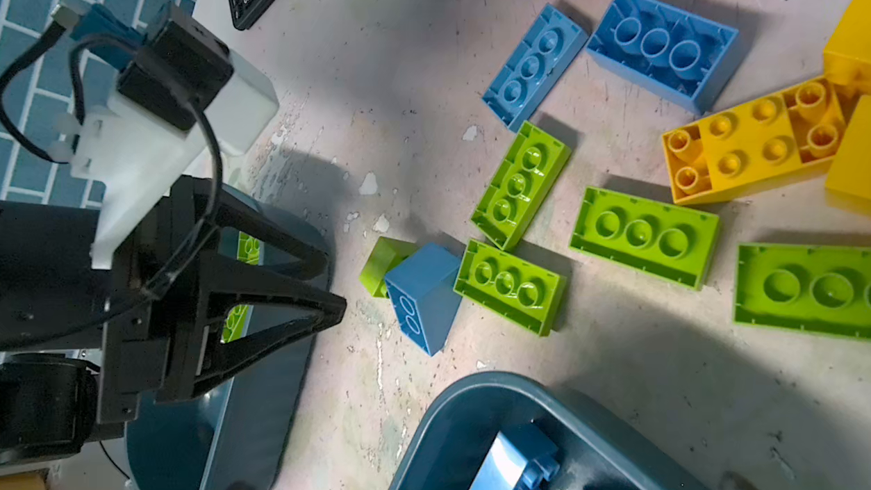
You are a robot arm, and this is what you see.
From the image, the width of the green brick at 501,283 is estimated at 3.1 centimetres.
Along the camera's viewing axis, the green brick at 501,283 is 26.2 centimetres out.
